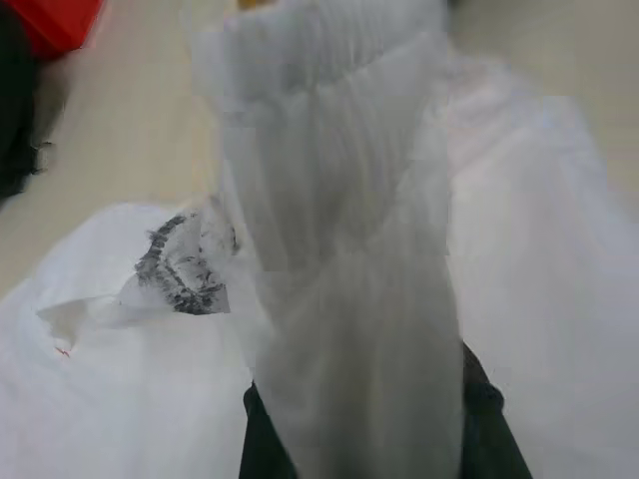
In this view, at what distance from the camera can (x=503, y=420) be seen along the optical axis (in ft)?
0.215

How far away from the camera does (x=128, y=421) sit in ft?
0.687

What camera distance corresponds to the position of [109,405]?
217 mm

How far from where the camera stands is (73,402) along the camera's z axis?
8.89 inches

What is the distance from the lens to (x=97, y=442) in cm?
21.2

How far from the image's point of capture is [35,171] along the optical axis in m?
0.365

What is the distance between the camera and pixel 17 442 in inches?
8.96

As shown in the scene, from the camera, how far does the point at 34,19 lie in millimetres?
398

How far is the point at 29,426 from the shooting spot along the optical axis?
22.9 centimetres
